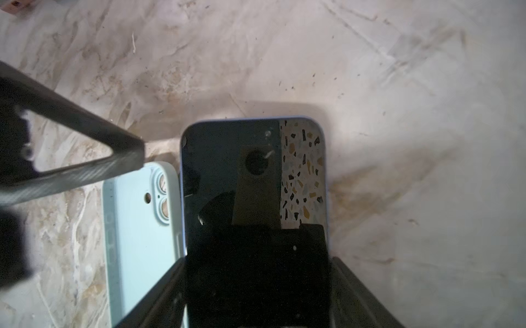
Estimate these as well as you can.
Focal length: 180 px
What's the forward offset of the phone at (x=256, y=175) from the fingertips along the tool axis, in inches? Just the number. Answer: 0.5
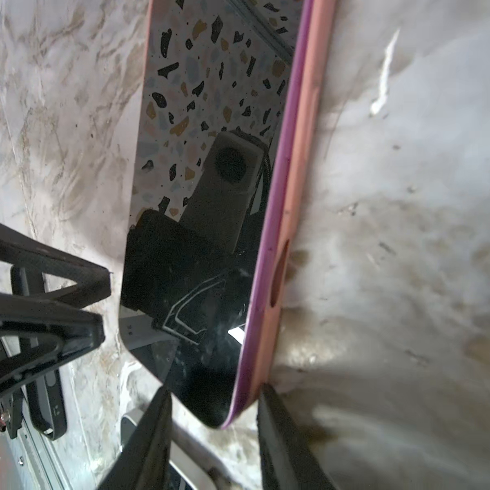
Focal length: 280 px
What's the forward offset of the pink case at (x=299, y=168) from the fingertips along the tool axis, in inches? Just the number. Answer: 0.8
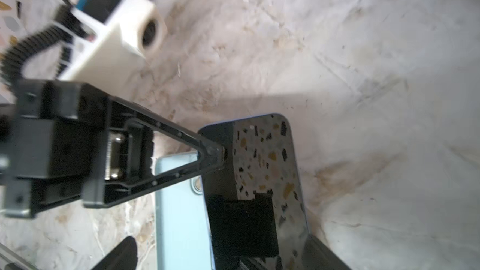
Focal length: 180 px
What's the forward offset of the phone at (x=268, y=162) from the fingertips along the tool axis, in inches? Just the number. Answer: 2.0
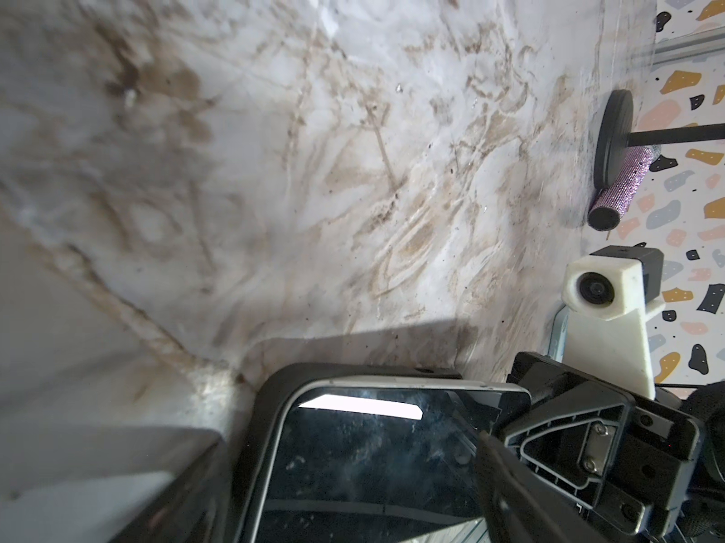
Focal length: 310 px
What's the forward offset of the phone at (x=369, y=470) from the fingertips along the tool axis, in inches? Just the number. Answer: 0.5
